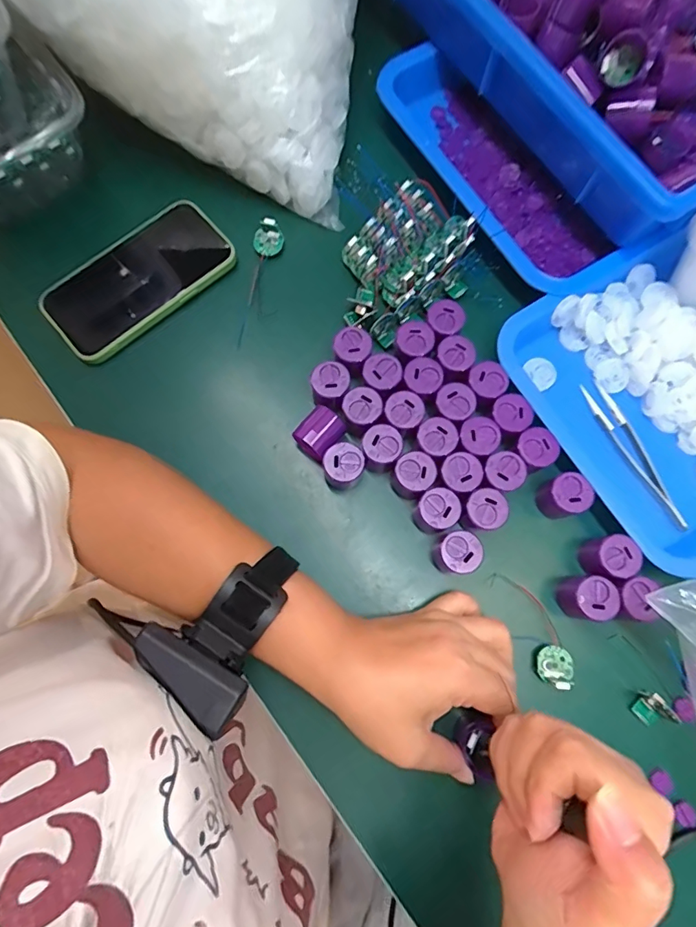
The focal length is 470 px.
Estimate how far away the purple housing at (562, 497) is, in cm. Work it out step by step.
Edge pixels: (535, 496), (595, 496)
Real size across the view ~ 4.3 cm
Size in pixels = 595 - 535 = 60 px
Distance from the camera = focal length * real size / size in pixels = 470 * 4.3 / 60 = 33.7 cm
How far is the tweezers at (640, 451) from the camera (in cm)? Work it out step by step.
Edge pixels: (584, 387), (679, 528)
Real size across the view ~ 12.7 cm
Size in pixels = sqrt((679 - 584)**2 + (528 - 387)**2) = 170 px
Distance from the camera = focal length * real size / size in pixels = 470 * 12.7 / 170 = 35.1 cm
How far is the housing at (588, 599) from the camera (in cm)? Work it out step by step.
Edge pixels: (555, 599), (620, 599)
Real size across the view ~ 4.5 cm
Size in pixels = 620 - 555 = 65 px
Distance from the camera = focal length * real size / size in pixels = 470 * 4.5 / 65 = 32.5 cm
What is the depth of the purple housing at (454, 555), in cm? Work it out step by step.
Edge pixels: (432, 552), (484, 552)
Real size across the view ~ 3.6 cm
Size in pixels = 484 - 432 = 52 px
Distance from the camera = focal length * real size / size in pixels = 470 * 3.6 / 52 = 32.5 cm
